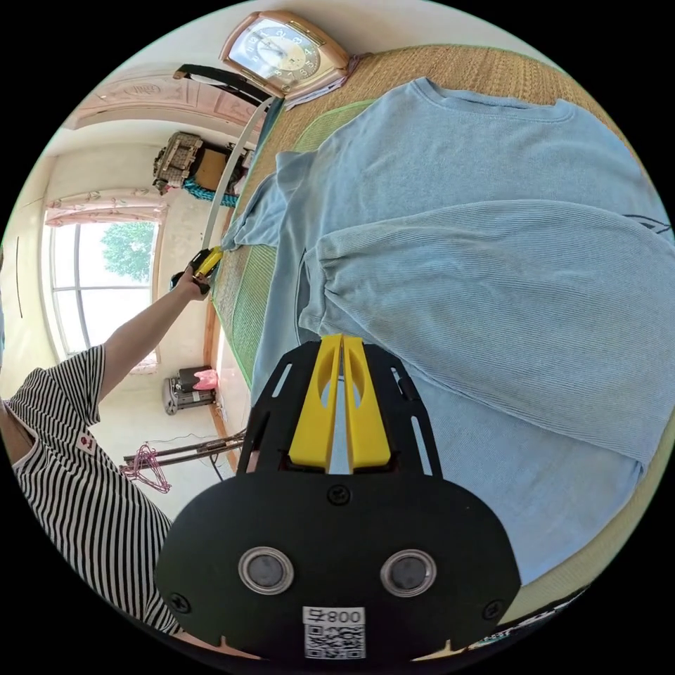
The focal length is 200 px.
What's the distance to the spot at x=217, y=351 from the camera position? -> 2815 millimetres.
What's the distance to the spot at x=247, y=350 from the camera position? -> 503 millimetres.
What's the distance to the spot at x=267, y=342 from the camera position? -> 383 millimetres.
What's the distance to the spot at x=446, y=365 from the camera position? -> 160 millimetres.
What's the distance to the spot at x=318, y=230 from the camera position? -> 270 millimetres.
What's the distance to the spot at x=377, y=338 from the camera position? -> 203 millimetres.
